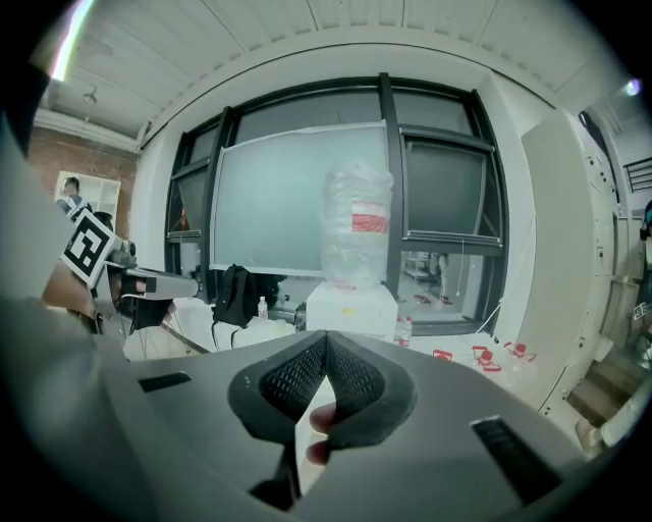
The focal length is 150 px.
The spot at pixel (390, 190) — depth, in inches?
about 20 inches
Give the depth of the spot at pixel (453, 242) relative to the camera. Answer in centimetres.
about 89 centimetres
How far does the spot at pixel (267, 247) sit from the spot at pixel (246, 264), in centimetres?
about 29 centimetres
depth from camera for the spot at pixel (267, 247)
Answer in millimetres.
about 1263 millimetres
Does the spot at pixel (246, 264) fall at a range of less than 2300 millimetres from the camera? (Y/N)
Y
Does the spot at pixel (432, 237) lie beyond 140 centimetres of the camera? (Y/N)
N
